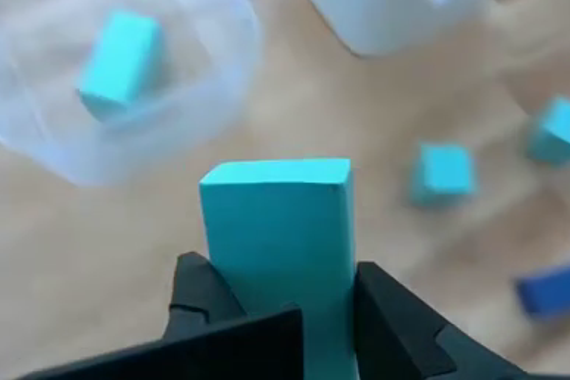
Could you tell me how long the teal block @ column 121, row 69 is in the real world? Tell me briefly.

That's around 6.9 centimetres.

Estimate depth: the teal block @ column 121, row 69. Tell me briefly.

Around 28.2 centimetres.

